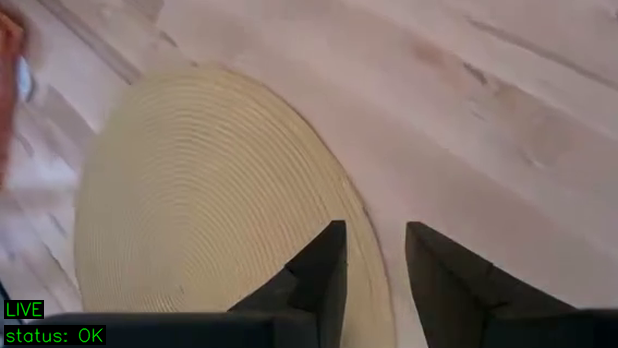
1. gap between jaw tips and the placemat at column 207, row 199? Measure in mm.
212 mm.
